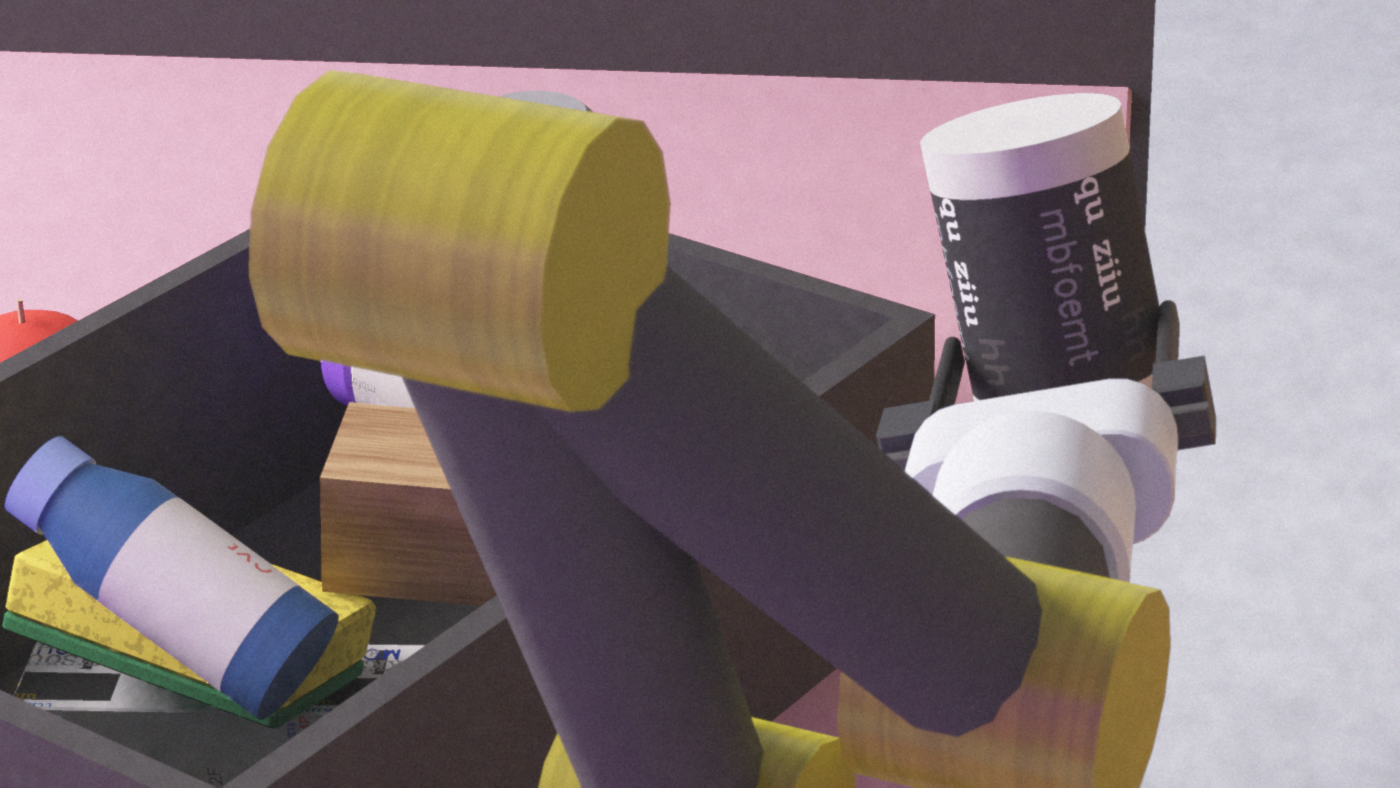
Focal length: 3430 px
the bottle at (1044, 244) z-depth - 108 cm.
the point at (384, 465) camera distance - 117 cm.
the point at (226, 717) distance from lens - 118 cm.
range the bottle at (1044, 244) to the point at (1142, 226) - 4 cm.
